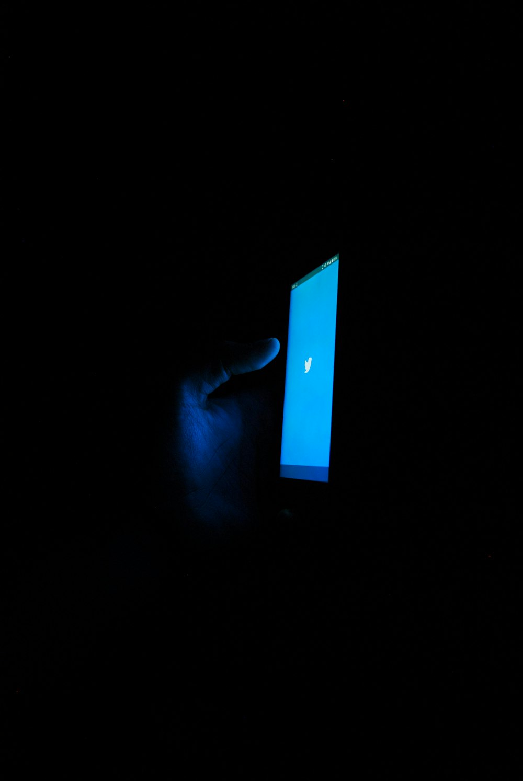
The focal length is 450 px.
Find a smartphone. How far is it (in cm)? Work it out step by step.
Pixel: (309, 375)
Opposite edges: (303, 480), (320, 264)
Apparent size = sqrt((320 - 303)^2 + (480 - 264)^2) = 217 px
True size ≈ 11.5 cm
Distance from the camera = focal length * true size / apparent size = 450 * 11.5 / 217 = 23.8 cm
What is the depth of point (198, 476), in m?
0.278
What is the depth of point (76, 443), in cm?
30.7
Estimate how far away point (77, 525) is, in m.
0.287
